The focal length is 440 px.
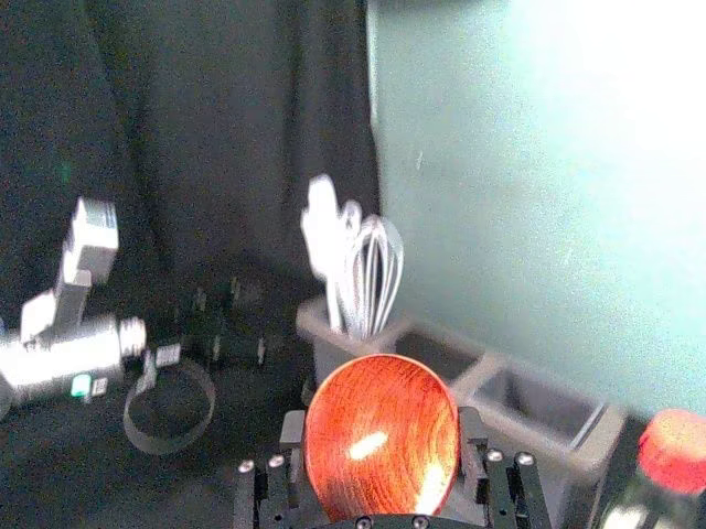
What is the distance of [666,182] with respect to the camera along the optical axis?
0.615m

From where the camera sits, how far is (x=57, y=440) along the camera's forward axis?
1.479 feet

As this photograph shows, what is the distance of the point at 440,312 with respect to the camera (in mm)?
985

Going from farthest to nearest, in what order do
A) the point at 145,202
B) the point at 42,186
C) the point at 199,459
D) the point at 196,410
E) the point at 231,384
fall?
the point at 145,202 > the point at 42,186 > the point at 231,384 > the point at 196,410 > the point at 199,459

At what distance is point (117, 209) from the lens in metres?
0.736

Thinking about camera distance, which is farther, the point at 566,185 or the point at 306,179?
the point at 306,179

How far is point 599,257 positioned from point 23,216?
2.997 ft

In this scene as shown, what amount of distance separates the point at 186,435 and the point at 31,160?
48.9 cm

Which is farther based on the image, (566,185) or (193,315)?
(566,185)

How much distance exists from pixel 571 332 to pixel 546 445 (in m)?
0.639

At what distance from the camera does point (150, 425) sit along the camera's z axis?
467 mm

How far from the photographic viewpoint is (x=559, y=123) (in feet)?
2.254

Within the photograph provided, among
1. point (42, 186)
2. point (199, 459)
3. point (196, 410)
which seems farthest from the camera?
point (42, 186)

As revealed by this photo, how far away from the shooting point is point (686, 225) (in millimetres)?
615

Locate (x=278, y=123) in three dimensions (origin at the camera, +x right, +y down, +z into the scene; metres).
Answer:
(-0.145, -0.279, 0.853)

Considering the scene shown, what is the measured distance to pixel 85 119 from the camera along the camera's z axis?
0.663 m

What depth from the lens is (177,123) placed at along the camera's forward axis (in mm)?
755

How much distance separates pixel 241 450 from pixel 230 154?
56.9 centimetres

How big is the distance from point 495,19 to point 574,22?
4.91 inches

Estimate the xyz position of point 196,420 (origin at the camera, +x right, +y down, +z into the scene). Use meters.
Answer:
(-0.171, 0.171, 0.476)

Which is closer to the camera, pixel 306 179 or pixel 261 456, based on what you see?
pixel 261 456

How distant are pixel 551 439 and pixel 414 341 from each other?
4.79 inches

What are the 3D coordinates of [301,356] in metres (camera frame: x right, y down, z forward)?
(-0.068, 0.122, 0.584)
